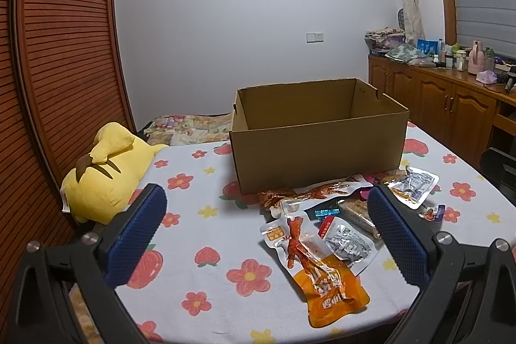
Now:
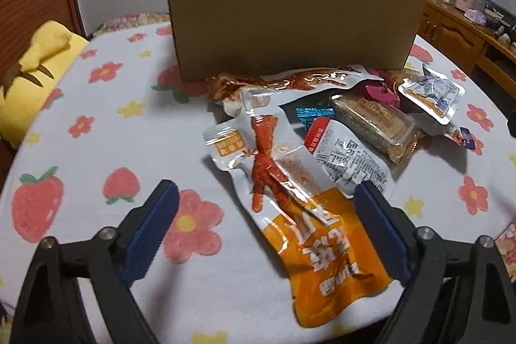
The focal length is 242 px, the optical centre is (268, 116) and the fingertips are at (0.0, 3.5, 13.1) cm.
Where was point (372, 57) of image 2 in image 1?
[373, 164]
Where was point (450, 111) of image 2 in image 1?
[421, 198]
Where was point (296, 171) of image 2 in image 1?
[312, 247]
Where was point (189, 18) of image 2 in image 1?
[247, 157]
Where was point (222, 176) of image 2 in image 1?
[271, 251]
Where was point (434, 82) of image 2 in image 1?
[411, 179]
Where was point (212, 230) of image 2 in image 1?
[265, 279]
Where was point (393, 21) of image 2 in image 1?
[385, 136]
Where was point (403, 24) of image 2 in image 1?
[393, 136]
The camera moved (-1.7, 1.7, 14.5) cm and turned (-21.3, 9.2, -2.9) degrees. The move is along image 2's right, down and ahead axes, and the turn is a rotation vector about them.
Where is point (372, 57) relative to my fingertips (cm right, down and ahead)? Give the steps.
Match in image 1: (373, 164)
Lens distortion: noticeable, but triangulation still works here
Without the rotation = (373, 164) rotated by (21.3, -9.2, 2.9) degrees = (328, 77)
Parallax in x = 328 - 372 = -44 px
Pixels from centre = 328 - 268 = 60 px
Depth = (focal length * move right - pixels from centre * move ahead) / parallax = (242 * (-1.7) - 60 * 14.5) / (-44) = (-411.4 - 870) / (-44) = -1281.4 / (-44) = 29.1 cm
Right of the camera ~ 13.8 cm
Down from the camera ~ -7.7 cm
Offset = (right, down, depth) - fingertips = (13.8, -7.7, 29.1) - (0.0, 3.5, 13.1) = (13.8, -11.2, 16.0) cm
Between the fingers? no
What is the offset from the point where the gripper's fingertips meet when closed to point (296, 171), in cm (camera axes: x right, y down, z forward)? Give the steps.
Match in image 1: (312, 247)
Lens distortion: too large to triangulate
Depth by eye ~ 16.4 cm
Right of the camera = (x - centre x) * depth / focal length = (296 - 268) * 16.4 / 242 = 1.9 cm
Down from the camera = (y - centre y) * depth / focal length = (171 - 116) * 16.4 / 242 = 3.7 cm
Offset = (right, down, depth) - fingertips = (1.9, 3.7, 16.4) - (0.0, 3.5, 13.1) = (1.9, 0.2, 3.3) cm
Between the fingers? no
